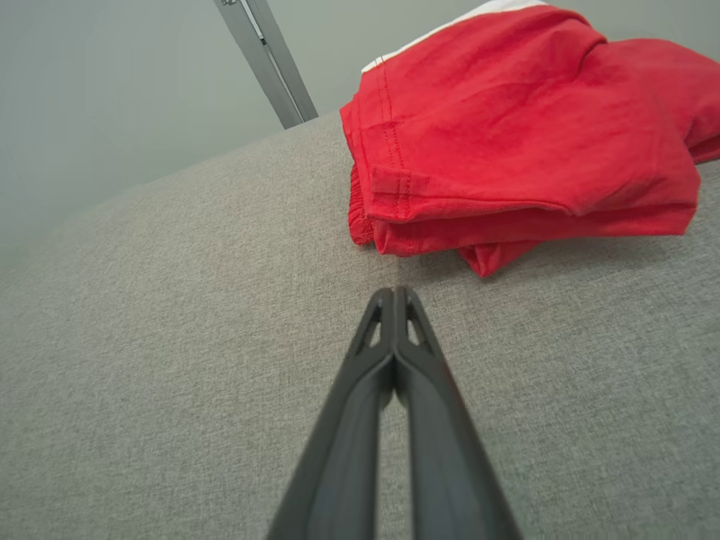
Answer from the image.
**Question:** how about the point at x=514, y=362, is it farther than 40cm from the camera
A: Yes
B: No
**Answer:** B

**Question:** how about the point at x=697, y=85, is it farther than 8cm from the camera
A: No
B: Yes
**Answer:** B

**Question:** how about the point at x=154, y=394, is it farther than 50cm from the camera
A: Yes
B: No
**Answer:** B

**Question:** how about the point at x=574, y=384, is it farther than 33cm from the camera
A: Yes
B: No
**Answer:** B

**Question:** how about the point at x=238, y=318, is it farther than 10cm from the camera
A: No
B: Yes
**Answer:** B

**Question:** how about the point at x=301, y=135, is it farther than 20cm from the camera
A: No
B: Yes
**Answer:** B

